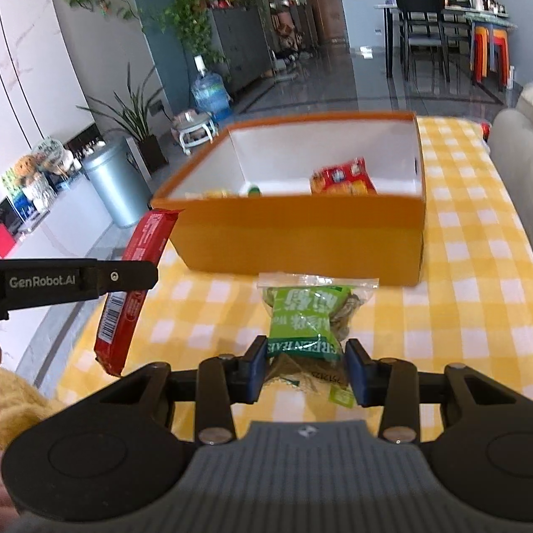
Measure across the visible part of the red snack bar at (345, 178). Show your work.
True span ≈ 7.9 cm
Edges: (310, 183), (368, 175)
Span in pixels = sqrt((368 - 310)^2 + (183 - 175)^2) = 59 px
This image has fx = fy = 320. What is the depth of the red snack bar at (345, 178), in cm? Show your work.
Depth = focal length * true span / span in pixels = 320 * 7.9 / 59 = 42.8 cm
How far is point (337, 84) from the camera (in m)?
2.499
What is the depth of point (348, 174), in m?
0.399
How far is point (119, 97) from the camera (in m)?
1.576
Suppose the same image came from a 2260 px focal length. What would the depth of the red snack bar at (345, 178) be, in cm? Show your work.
Depth = focal length * true span / span in pixels = 2260 * 7.9 / 59 = 302.6 cm
